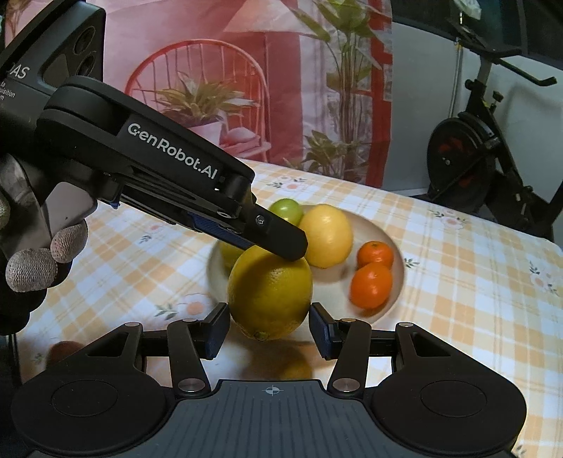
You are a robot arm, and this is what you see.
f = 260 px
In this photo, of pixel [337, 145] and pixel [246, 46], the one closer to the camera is pixel [246, 46].
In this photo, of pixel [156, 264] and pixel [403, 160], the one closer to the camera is pixel [156, 264].
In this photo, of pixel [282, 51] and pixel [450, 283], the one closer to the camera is pixel [450, 283].
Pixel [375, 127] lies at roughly 84cm from the camera.
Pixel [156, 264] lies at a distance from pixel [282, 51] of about 67cm.
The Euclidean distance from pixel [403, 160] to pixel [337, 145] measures 71cm.
